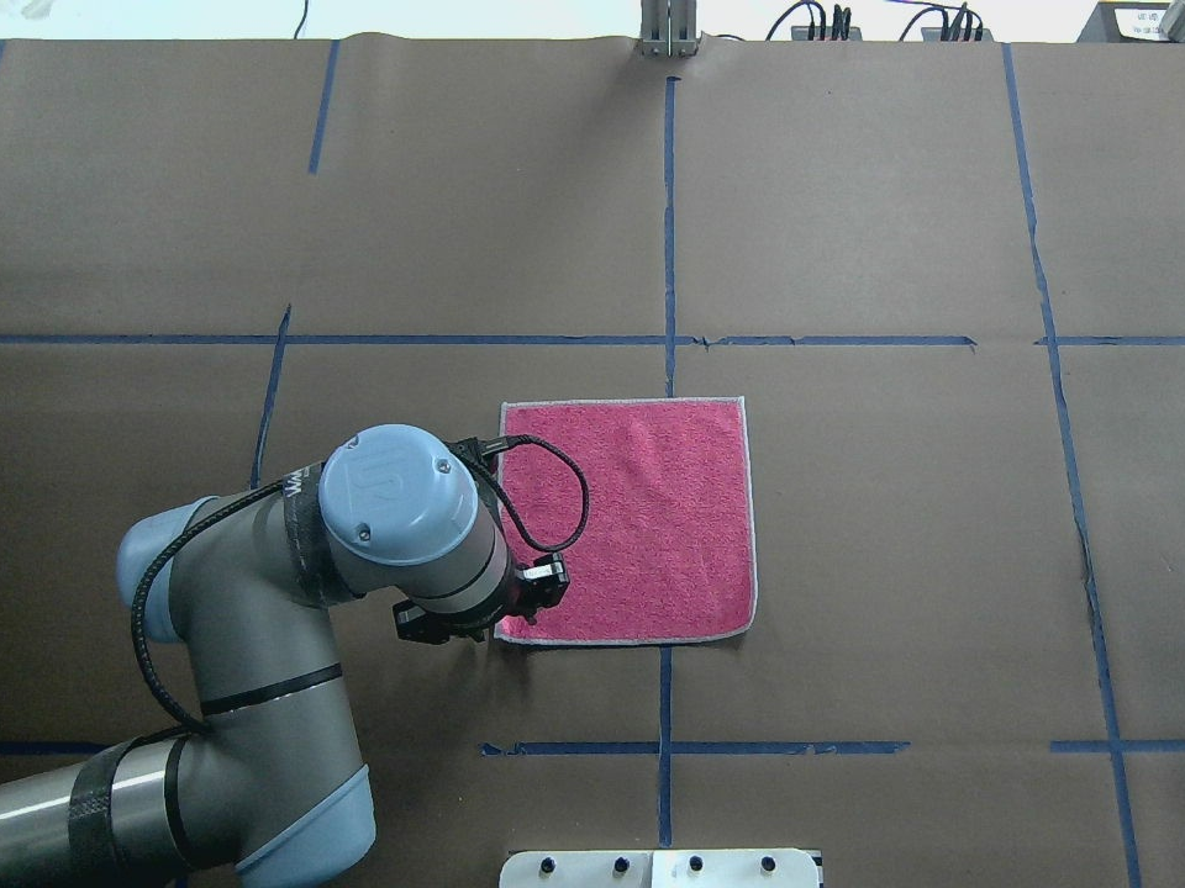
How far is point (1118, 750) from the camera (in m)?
0.760
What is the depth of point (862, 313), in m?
0.908
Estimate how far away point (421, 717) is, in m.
0.762
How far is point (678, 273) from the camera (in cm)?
92.9
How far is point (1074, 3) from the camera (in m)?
1.203
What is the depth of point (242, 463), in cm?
84.9
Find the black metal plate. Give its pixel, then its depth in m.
(1139, 21), 1.098 m
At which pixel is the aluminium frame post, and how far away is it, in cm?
(668, 27), 99.1 cm
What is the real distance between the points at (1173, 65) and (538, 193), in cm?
76.8
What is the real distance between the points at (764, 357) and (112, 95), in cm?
81.6
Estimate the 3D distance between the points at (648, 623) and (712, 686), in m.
0.081
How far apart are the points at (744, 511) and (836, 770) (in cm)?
24.5
